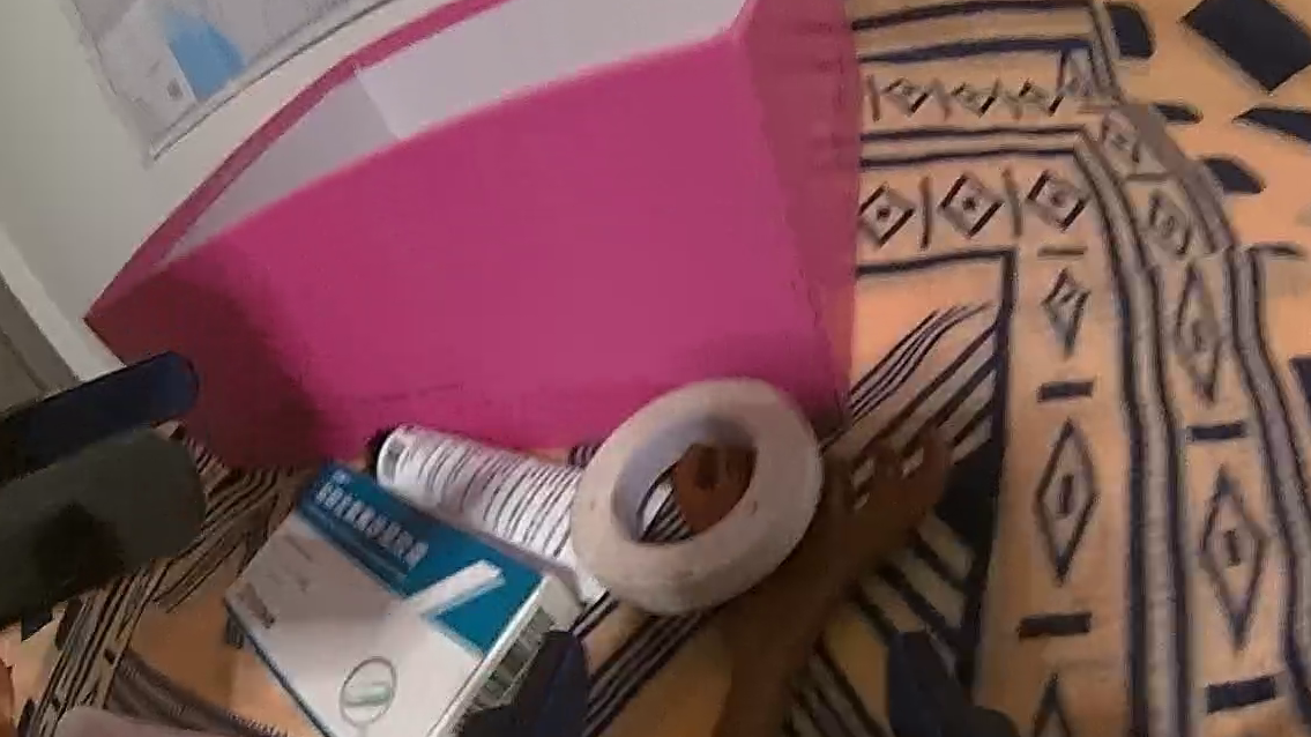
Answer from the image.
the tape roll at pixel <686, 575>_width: 6 centimetres.
